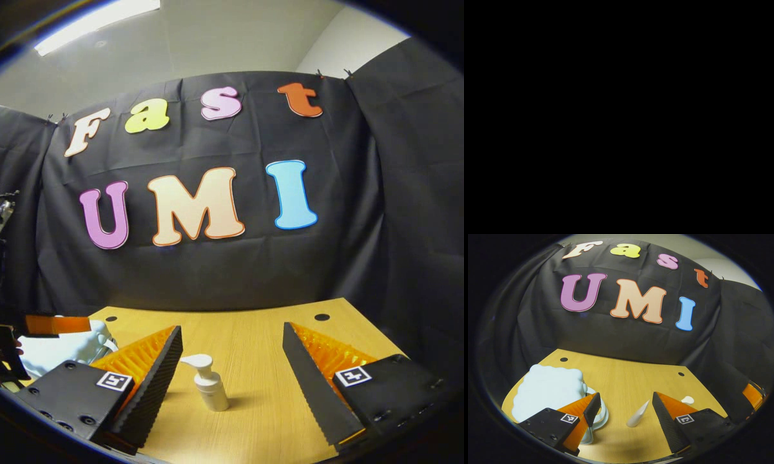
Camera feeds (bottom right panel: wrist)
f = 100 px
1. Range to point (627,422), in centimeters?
26.7 cm
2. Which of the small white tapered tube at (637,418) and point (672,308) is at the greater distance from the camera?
point (672,308)
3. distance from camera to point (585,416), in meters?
0.080 m
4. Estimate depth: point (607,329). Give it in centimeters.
62.3 cm
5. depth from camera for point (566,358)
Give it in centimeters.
62.0 cm
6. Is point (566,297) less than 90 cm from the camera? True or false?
true
